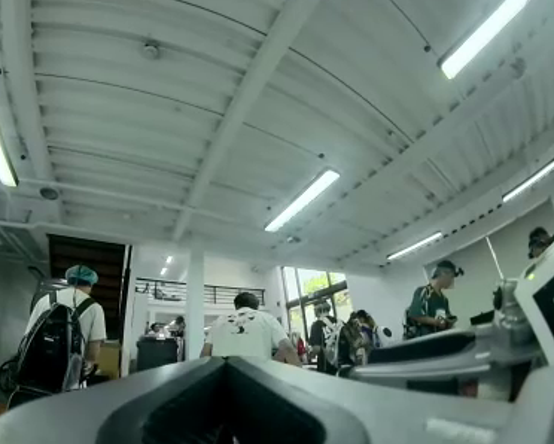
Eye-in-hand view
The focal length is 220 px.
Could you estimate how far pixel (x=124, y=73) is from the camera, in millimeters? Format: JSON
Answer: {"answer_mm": 1224}
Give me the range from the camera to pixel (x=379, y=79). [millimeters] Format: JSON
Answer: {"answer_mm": 1707}
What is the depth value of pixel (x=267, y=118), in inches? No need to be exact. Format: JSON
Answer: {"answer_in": 74}
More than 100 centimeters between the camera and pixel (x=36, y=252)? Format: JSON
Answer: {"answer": true}
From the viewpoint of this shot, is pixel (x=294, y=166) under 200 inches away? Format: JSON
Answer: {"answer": true}
